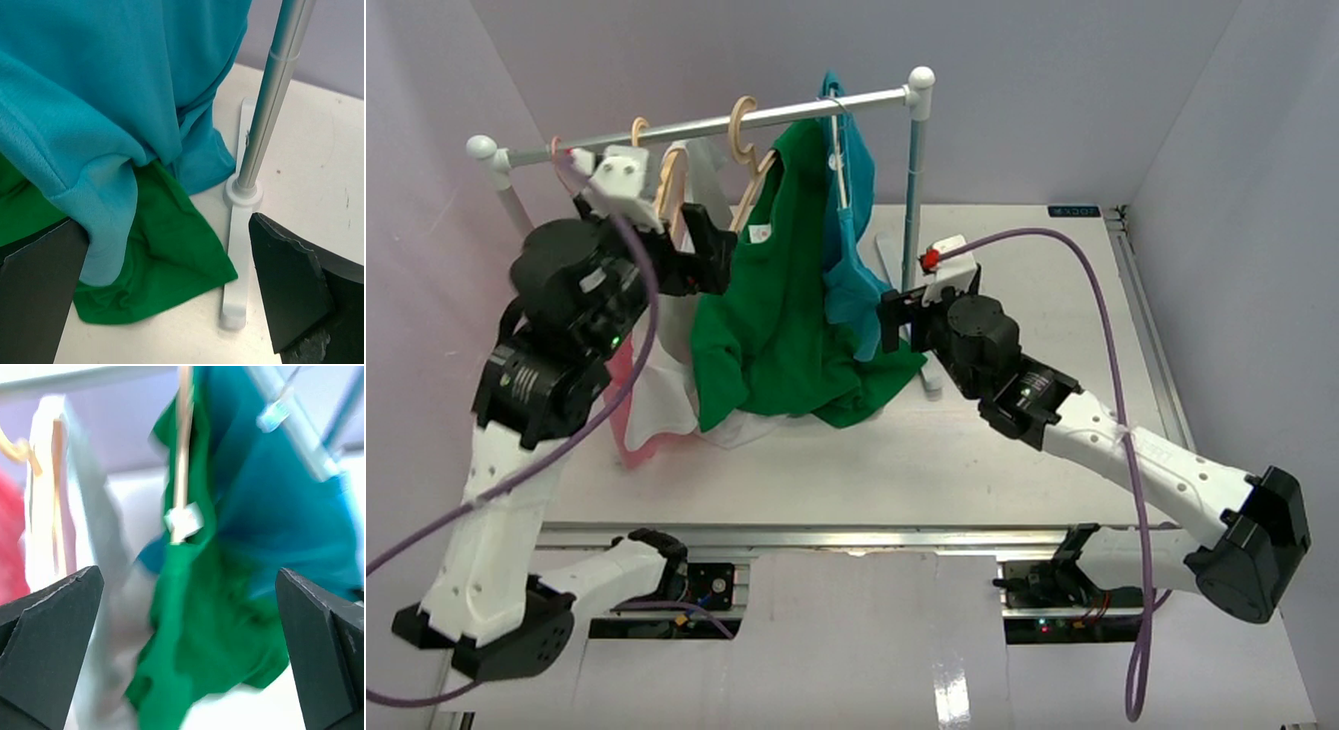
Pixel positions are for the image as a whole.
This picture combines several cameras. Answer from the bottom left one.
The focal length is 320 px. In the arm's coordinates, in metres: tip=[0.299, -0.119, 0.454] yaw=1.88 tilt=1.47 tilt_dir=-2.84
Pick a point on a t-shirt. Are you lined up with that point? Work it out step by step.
T-shirt: at (205, 625)
Spot straight below the gripper: (169, 696)
Offset right in the picture: about 0.049 m
Offset up in the picture: about 0.095 m
Picture right, in the arm's axes = (cos(yaw), sin(yaw)) = (cos(1.88), sin(1.88)) = (-0.304, 0.953)
Picture up, in the arm's axes = (-sin(yaw), cos(yaw)) = (-0.953, -0.304)
Move = offset right * picture right + offset up * picture up = 0.049 * (-0.304, 0.953) + 0.095 * (-0.953, -0.304) = (-0.105, 0.018) m
New position = tip + move = (0.299, -0.119) + (-0.105, 0.018) = (0.194, -0.101) m
Length of the move = sqrt((-0.105)^2 + 0.018^2) = 0.107 m
Lined up (within 0.02 m)? 0.107 >= 0.02, so no
